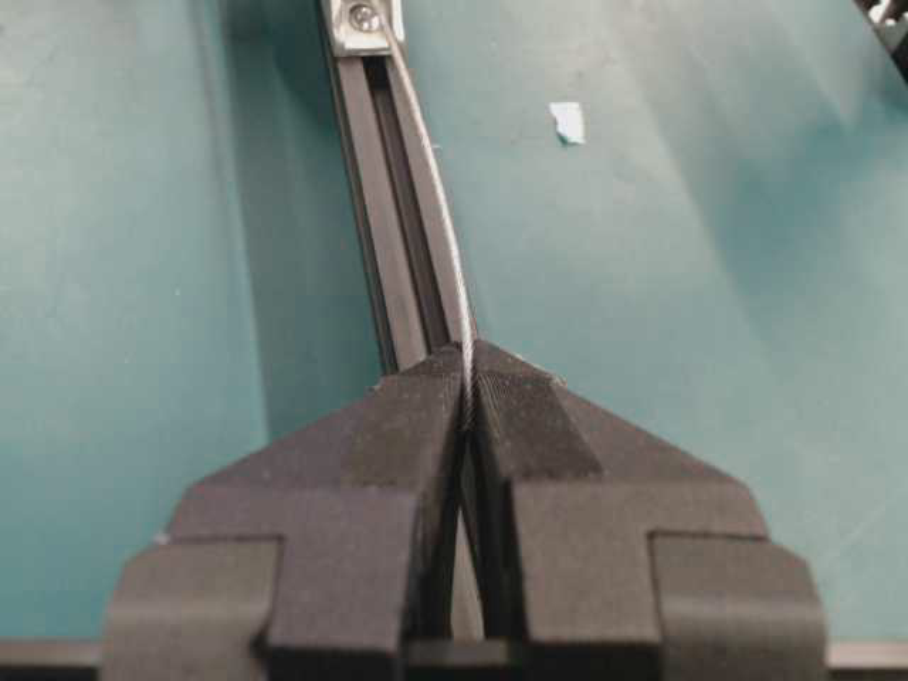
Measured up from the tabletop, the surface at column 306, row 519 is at 0.14 m.
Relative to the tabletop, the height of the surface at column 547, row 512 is 0.14 m.
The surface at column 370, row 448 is 0.13 m above the tabletop.
